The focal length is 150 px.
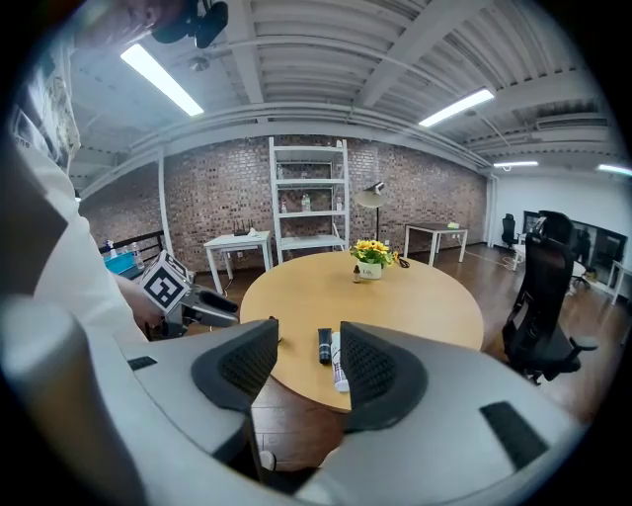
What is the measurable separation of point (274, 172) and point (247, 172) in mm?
899

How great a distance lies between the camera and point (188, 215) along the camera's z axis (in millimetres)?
2244

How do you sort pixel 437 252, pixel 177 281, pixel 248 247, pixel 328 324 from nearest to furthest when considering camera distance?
pixel 177 281 → pixel 328 324 → pixel 248 247 → pixel 437 252

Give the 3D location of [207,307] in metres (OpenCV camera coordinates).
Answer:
(-0.201, 0.115, 0.240)

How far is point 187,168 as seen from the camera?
2.033 m

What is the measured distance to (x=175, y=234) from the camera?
227.0cm

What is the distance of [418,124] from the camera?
1.896 m

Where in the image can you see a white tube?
[338,368]

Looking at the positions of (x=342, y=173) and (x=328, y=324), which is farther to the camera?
(x=342, y=173)

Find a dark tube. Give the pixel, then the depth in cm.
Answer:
(323,347), 31.8 cm

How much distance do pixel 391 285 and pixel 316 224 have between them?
210.7 centimetres

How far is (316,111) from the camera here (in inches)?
70.94

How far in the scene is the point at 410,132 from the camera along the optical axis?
83.30 inches

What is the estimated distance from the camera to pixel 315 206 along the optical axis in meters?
2.526

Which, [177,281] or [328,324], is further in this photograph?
[328,324]

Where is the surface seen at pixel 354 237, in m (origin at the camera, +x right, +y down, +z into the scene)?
(0.786, -0.194, 2.763)

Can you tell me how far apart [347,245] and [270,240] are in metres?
1.265

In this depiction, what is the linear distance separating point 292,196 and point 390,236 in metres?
2.094

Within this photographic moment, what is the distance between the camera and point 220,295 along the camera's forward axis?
12.76 inches
